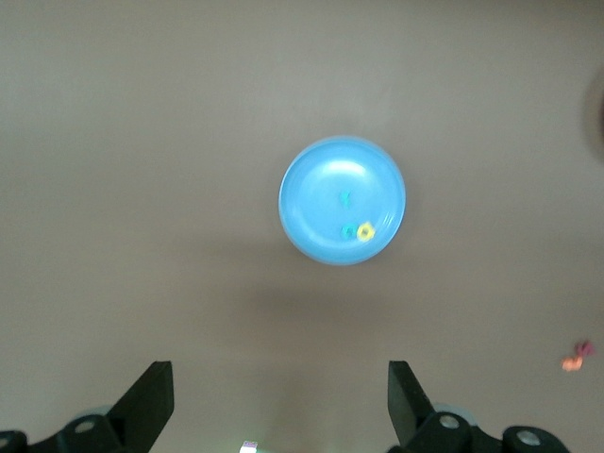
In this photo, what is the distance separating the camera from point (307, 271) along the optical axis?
62.2 cm

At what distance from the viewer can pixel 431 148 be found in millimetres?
576

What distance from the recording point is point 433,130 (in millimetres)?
570

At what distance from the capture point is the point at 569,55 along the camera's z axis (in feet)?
1.77

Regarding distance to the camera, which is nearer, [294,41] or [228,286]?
[294,41]

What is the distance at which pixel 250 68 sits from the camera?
0.57m

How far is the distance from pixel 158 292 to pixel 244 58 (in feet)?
1.38

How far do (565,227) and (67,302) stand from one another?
867mm

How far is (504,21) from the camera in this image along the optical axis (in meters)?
0.54

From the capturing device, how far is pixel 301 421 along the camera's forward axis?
672 mm

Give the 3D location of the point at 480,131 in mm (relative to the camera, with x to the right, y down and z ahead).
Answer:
(274, -154, 566)

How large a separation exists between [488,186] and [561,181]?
11.2 cm

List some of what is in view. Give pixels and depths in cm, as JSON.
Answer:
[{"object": "blue plate", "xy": [312, 180], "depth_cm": 59.0}]

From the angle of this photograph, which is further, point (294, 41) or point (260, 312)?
point (260, 312)

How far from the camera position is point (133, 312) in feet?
2.15

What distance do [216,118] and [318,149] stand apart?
0.567 feet

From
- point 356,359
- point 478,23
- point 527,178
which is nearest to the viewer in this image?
point 478,23

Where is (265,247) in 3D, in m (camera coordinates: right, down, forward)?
(-0.066, 0.029, 0.619)
